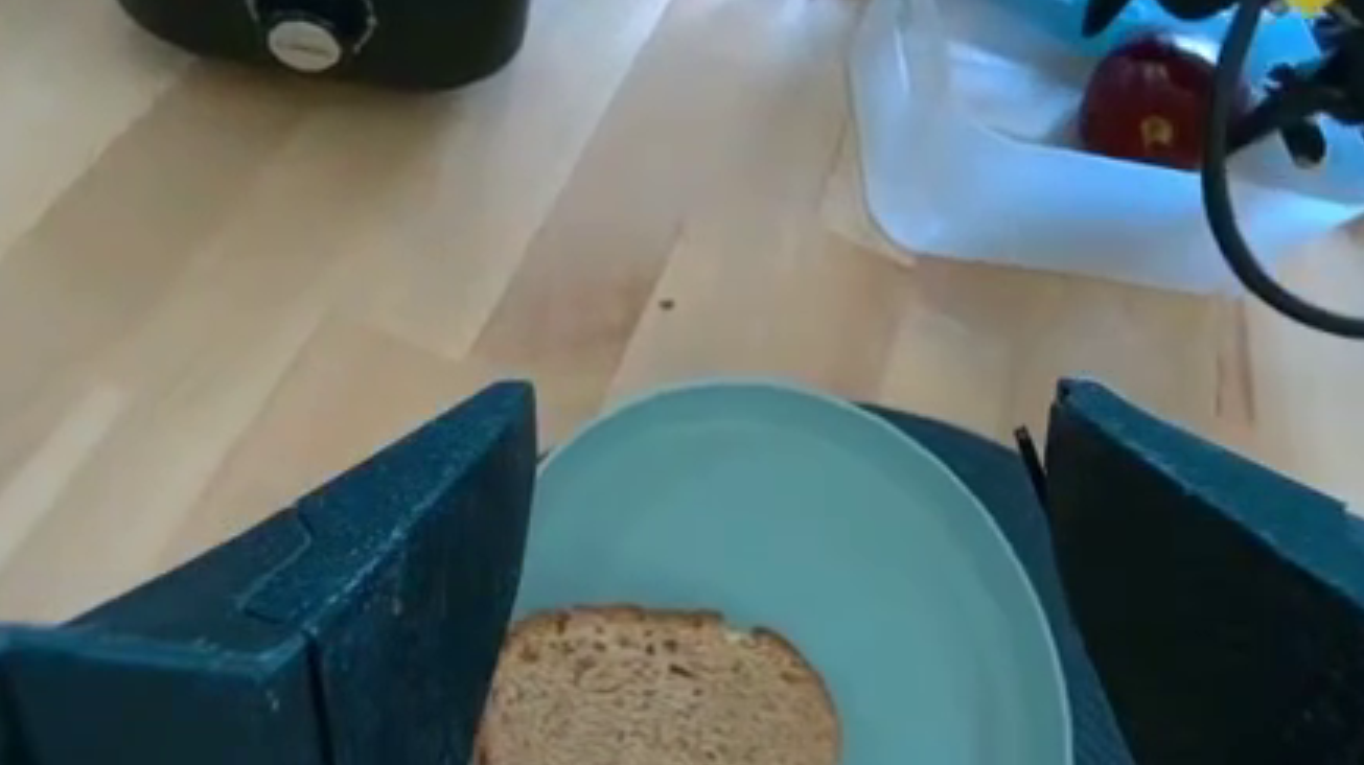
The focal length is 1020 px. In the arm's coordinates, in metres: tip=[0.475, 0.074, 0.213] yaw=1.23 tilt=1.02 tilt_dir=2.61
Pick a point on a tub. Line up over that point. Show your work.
Tub: pixel (1146, 183)
Spot straight below the gripper: (514, 745)
Gap right in the image ≈ 0.205 m
Gap up in the image ≈ 0.187 m
Image right, in the arm's axes = (cos(yaw), sin(yaw)) = (cos(1.23), sin(1.23)) = (0.334, 0.942)
Image up, in the arm's axes = (-sin(yaw), cos(yaw)) = (-0.942, 0.334)
Move = gap right · image right + gap up · image up = 0.205 · (0.334, 0.942) + 0.187 · (-0.942, 0.334) = (-0.108, 0.256) m
Goal = tip + move = (0.475, 0.074) + (-0.108, 0.256) = (0.367, 0.330) m
Length of the move = √((-0.108)² + 0.256²) = 0.278 m
Lined up before moving (within 0.02 m)? 0.278 ≥ 0.02, so no
